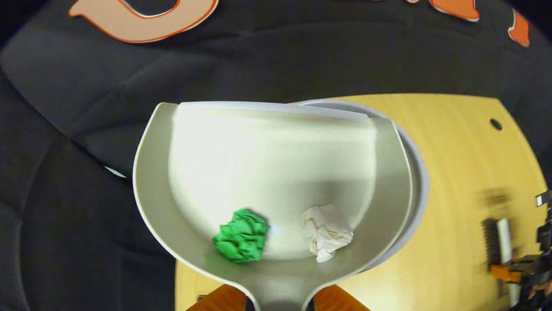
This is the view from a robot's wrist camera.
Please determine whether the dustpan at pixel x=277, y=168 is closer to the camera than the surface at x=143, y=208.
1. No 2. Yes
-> 1. No
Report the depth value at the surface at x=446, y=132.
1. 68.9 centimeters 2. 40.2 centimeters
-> 2. 40.2 centimeters
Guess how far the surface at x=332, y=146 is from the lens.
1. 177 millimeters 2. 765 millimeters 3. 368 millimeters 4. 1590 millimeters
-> 1. 177 millimeters
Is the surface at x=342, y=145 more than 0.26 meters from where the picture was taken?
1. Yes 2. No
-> 2. No
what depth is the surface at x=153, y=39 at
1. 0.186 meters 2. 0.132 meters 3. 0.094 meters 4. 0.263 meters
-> 4. 0.263 meters
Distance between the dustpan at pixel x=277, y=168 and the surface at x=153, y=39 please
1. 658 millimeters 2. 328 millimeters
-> 2. 328 millimeters
